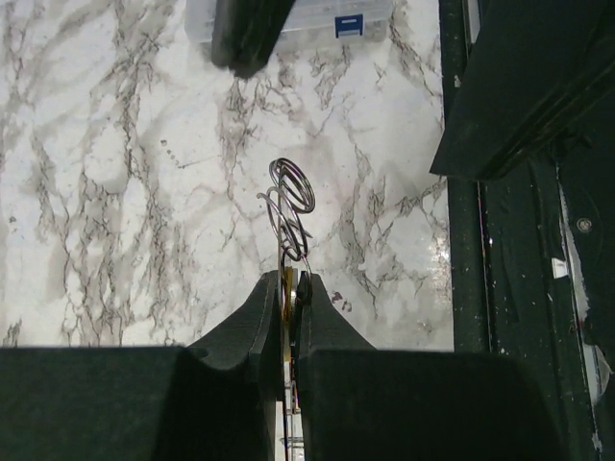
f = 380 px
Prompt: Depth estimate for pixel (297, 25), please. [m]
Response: 0.360 meters

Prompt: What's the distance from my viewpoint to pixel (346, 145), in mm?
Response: 353 millimeters

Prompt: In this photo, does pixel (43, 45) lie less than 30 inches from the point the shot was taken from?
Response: yes

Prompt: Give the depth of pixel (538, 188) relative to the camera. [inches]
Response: 12.7 inches

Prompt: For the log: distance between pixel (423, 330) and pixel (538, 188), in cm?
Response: 16.0 centimeters

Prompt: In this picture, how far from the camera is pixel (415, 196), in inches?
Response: 13.0 inches

